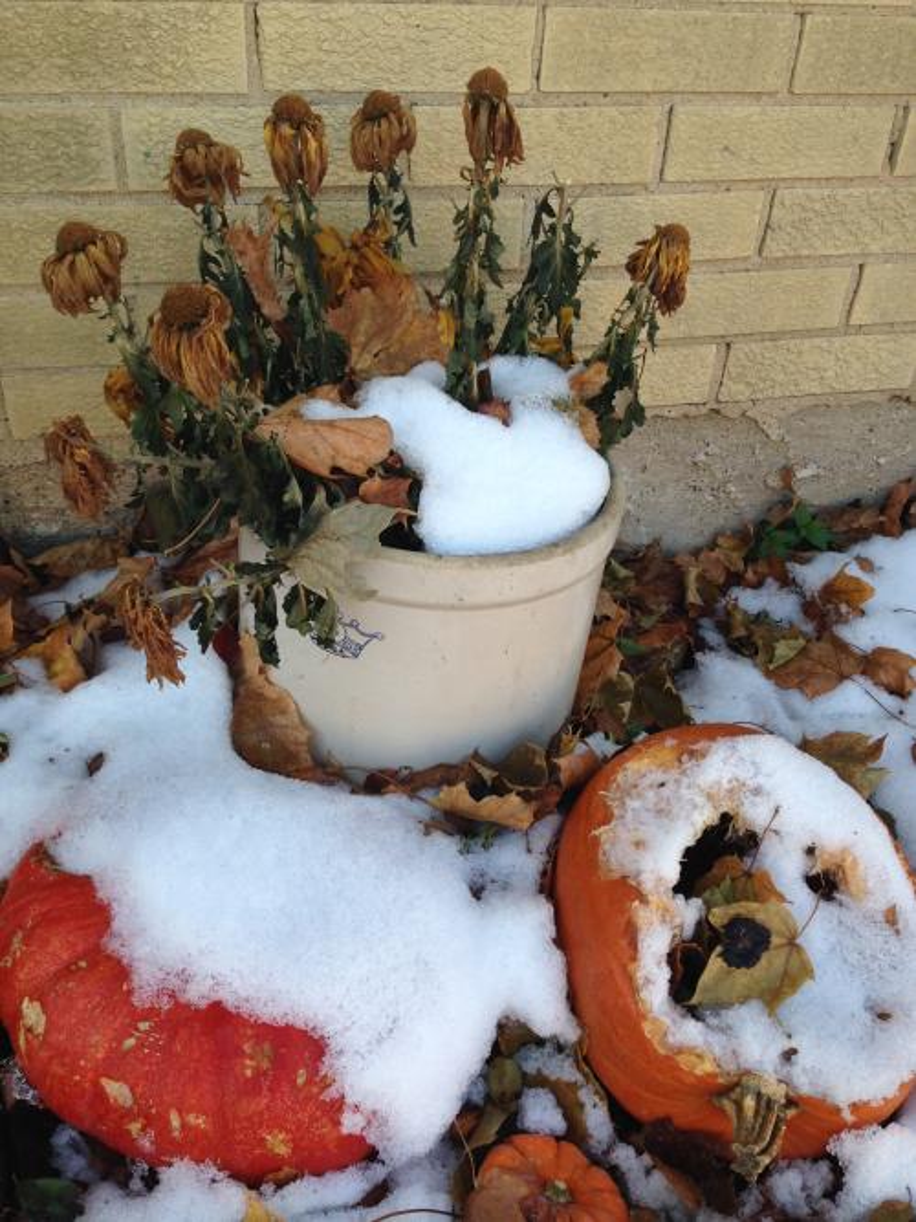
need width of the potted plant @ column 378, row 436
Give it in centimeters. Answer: Roughly 42.7 centimeters.
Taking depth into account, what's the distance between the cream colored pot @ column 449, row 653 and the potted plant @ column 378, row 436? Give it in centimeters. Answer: Roughly 17.0 centimeters.
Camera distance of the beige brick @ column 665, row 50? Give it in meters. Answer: Roughly 1.316 meters.
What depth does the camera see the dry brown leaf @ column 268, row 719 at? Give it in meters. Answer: Roughly 1.210 meters.
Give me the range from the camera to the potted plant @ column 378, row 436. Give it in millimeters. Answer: Roughly 1042 millimeters.
